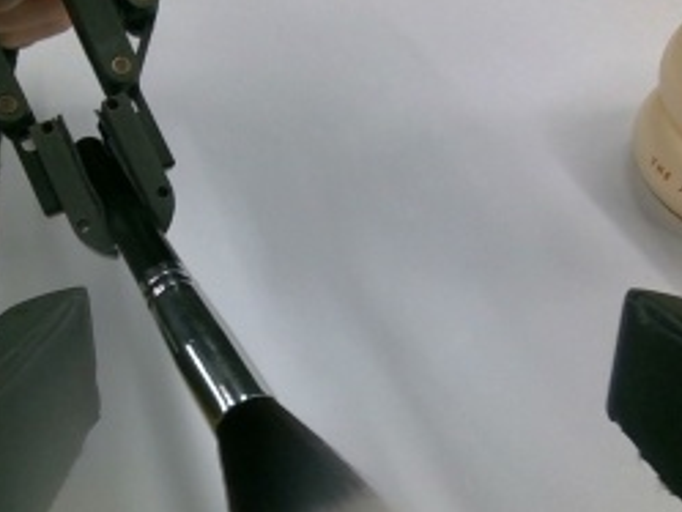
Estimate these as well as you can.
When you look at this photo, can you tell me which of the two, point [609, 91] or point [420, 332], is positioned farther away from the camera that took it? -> point [609, 91]
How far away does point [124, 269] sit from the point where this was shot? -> 26.5 cm
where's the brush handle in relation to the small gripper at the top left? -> between its two jaws
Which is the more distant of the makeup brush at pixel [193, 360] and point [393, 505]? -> point [393, 505]
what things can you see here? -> there's a brush with a shiny metal band, dark gripper parts, a rounded cream-coloured object and a bit of a hand on a white surface.
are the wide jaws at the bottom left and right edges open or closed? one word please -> open
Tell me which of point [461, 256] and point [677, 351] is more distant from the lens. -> point [461, 256]
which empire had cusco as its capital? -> cusco was the capital of the inca empire.
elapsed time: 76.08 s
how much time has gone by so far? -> 76.08 seconds have gone by.
